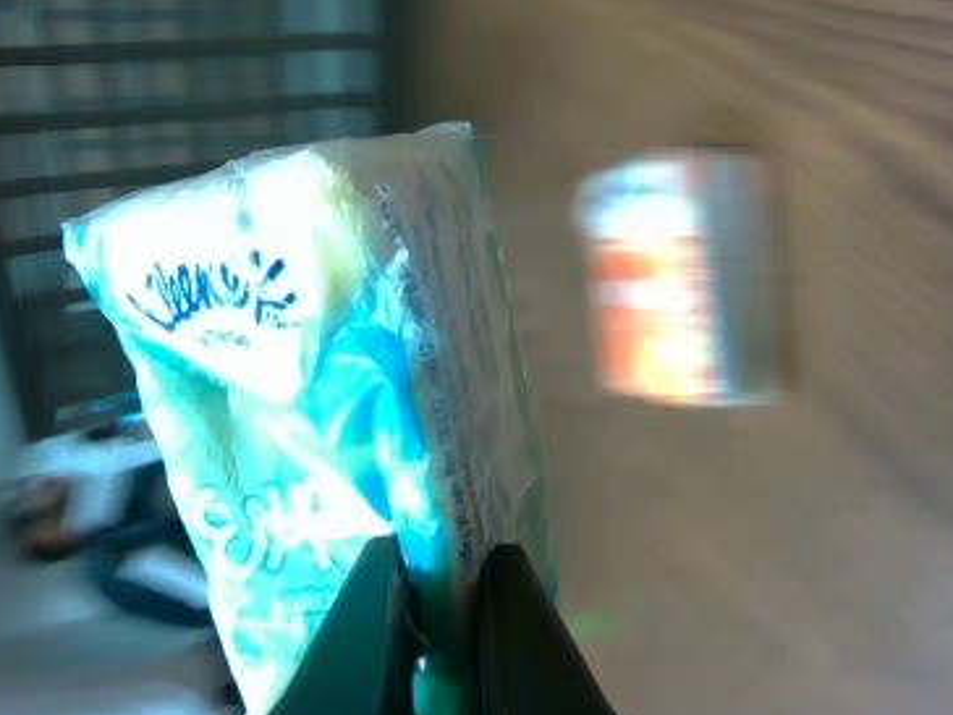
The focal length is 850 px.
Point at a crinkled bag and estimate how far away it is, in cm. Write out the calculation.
Location: (294, 273)
Endpoints: (253, 155), (438, 645)
Span in pixels = sqrt((438 - 253)^2 + (645 - 155)^2) = 524 px
Real span: about 5.3 cm
Depth = focal length * real span / span in pixels = 850 * 5.3 / 524 = 8.6 cm
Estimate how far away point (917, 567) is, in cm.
20.9
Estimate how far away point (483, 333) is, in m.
0.10
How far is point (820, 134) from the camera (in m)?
0.23
